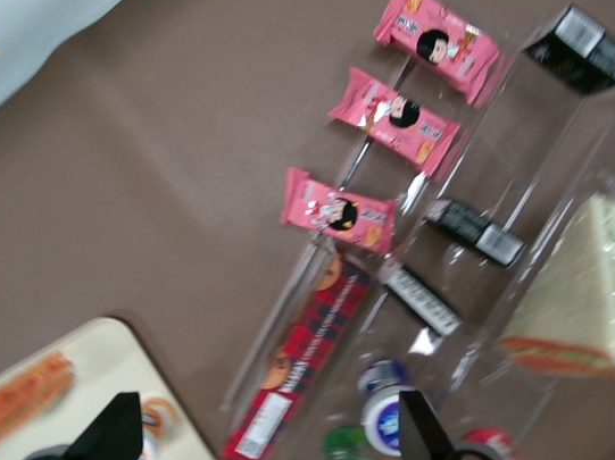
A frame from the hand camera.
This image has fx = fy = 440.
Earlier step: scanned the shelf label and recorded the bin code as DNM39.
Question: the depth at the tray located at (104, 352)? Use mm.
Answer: 535 millimetres.

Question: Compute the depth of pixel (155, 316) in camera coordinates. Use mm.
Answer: 531 millimetres.

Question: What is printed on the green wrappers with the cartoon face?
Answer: Those wrappers are pink, not green.

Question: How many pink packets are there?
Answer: Three

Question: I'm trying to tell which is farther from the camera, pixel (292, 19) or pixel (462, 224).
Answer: Pixel (292, 19).

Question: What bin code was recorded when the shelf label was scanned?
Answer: The recorded bin code was DNM39.

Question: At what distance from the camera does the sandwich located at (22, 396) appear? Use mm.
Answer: 509 millimetres.

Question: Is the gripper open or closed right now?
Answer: The gripper is open, with a wide gap between its two dark fingers.

